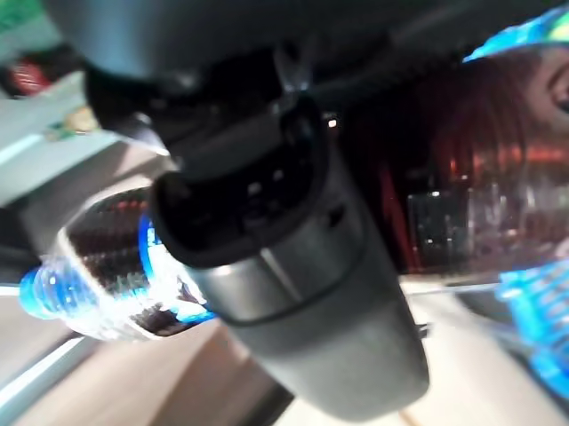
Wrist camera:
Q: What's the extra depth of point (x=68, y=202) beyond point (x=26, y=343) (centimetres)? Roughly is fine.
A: about 16 cm
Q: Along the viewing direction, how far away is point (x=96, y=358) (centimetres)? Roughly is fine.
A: about 66 cm
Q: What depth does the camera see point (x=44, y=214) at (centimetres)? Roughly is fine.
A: about 71 cm
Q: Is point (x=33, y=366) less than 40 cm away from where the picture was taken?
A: nope
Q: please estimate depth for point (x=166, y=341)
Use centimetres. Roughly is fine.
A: about 82 cm
